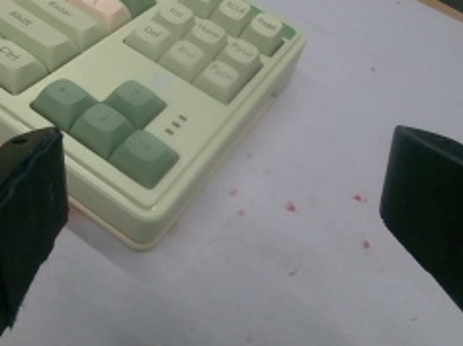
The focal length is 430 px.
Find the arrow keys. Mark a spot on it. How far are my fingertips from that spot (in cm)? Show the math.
Where the fingertips would meet: at (223, 171), depth ≈ 11.2 cm
Arrow keys: at (112, 124), depth ≈ 15.5 cm
Forward = object depth - fingertip depth = 15.5 - 11.2 = 4.3 cm
Right of the fingertips ≈ -3.7 cm
Down from the fingertips ≈ -1.4 cm
Total distance = √(forward² + right² + down²) = √(4.3² + (-3.7)² + (-1.4)²) = 5.8 cm
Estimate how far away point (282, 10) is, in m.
0.32
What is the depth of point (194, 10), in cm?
22.1
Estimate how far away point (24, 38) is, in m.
0.17
